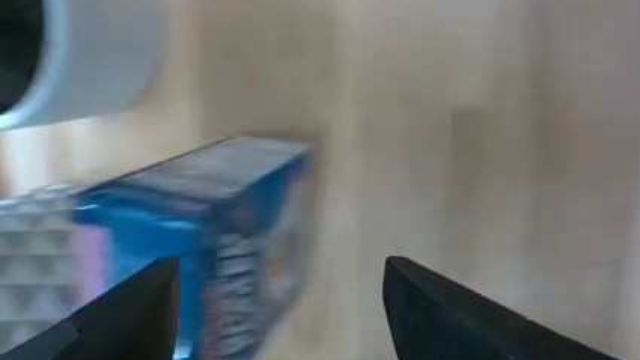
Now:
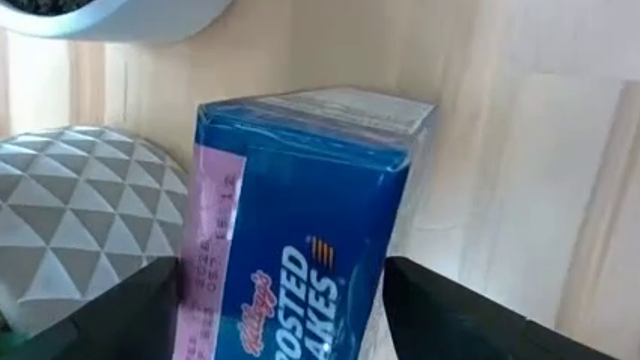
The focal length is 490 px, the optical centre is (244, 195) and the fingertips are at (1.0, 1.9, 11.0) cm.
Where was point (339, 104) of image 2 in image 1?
[205, 165]
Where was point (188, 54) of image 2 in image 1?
[135, 117]
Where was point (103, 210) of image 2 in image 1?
[49, 253]
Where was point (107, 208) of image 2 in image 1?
[53, 251]
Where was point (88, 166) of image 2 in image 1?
[43, 220]
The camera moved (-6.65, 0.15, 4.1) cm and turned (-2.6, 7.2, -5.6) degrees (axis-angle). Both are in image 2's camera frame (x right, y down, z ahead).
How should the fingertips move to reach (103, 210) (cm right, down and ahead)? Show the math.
Same point in image 1: (49, 253)
Lens distortion: small
Without the rotation = (49, 253) rotated by (2.6, -7.2, 5.6) degrees = (-30, 210)
Disparity in x = -30 - 103 = -133 px
Pixels from centre = -30 - 244 = -274 px
Depth = (focal length * move right - pixels from centre * move ahead) / disparity = (490 * (-6.65) - (-274) * 4.1) / (-133) = (-3258.5 - (-1123.4)) / (-133) = -2135.1 / (-133) = 16.1 cm
Right of the camera = (x - centre x) * depth / focal length = (103 - 244) * 16.1 / 490 = -4.6 cm
Down from the camera = (y - centre y) * depth / focal length = (210 - 195) * 16.1 / 490 = 0.5 cm
Offset = (right, down, depth) - fingertips = (-4.6, 0.5, 16.1) - (1.0, 1.9, 11.0) = (-5.6, -1.4, 5.1) cm
Would closing now pinch that exact spot? no
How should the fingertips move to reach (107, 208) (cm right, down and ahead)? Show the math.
Same point in image 1: (53, 251)
Lens distortion: small
Without the rotation = (53, 251) rotated by (2.6, -7.2, 5.6) degrees = (-25, 208)
Disparity in x = -25 - 107 = -132 px
Pixels from centre = -25 - 244 = -269 px
Depth = (focal length * move right - pixels from centre * move ahead) / disparity = (490 * (-6.65) - (-269) * 4.1) / (-132) = (-3258.5 - (-1102.9)) / (-132) = -2155.6 / (-132) = 16.3 cm
Right of the camera = (x - centre x) * depth / focal length = (107 - 244) * 16.3 / 490 = -4.6 cm
Down from the camera = (y - centre y) * depth / focal length = (208 - 195) * 16.3 / 490 = 0.4 cm
Offset = (right, down, depth) - fingertips = (-4.6, 0.4, 16.3) - (1.0, 1.9, 11.0) = (-5.6, -1.5, 5.3) cm
Would closing now pinch that exact spot? no
